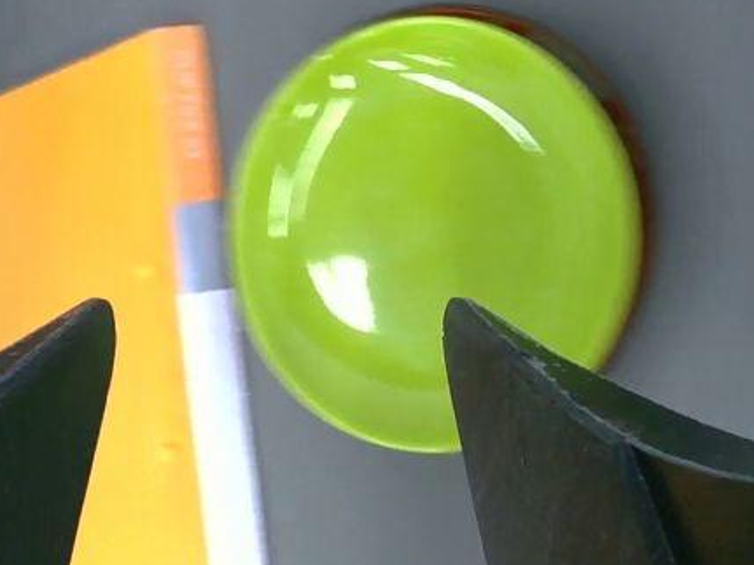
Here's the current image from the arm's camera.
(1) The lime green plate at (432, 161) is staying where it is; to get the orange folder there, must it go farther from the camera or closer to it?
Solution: closer
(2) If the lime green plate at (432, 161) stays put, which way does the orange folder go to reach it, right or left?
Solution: right
